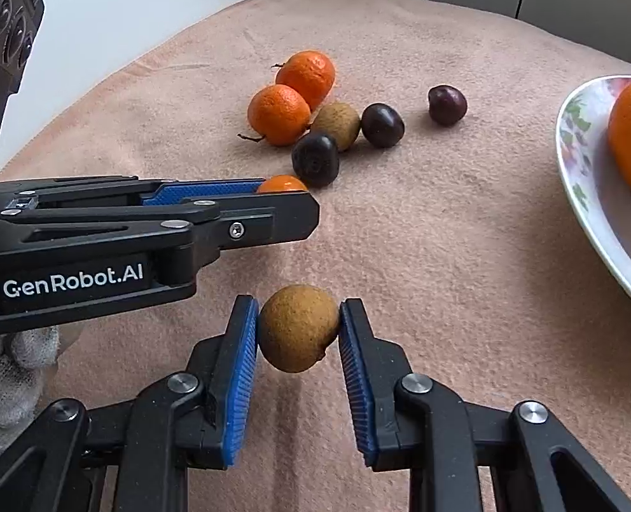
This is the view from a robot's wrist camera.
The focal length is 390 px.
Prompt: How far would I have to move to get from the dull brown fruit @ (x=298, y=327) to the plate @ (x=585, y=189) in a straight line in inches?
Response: 5.3

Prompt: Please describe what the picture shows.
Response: Black gripper jaws with blue pads hold a round brown fruit above a pinkish-beige cloth, with a second gripper, several small orange, brown and dark fruits, and part of a floral dish nearby.

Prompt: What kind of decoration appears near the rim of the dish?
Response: A pink and green floral pattern

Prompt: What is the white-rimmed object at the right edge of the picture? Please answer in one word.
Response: Plate

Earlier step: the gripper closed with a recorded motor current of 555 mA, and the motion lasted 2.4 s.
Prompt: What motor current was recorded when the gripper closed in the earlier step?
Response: The recorded motor current was 555 mA.

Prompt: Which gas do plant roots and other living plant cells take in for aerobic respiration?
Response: They take in oxygen for aerobic respiration.

